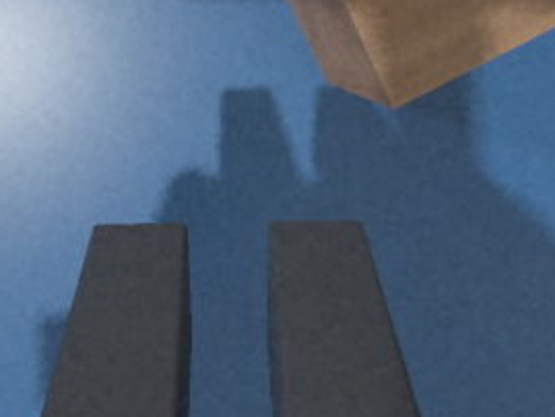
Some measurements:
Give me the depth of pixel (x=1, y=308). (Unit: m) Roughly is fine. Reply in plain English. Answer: Looks like 0.19 m.
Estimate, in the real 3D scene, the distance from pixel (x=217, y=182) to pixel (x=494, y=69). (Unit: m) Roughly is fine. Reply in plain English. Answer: Straight line: 0.07 m.
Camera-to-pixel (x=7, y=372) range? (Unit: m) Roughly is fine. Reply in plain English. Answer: Roughly 0.19 m from the viewpoint.
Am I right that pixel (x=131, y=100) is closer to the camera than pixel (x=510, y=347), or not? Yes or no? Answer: yes
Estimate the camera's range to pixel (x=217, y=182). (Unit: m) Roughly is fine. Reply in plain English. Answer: Close to 0.19 m.
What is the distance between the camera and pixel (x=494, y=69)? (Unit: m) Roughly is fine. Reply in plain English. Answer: It's roughly 0.19 m from the lens.
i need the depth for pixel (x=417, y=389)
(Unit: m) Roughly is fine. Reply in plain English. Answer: Around 0.21 m.
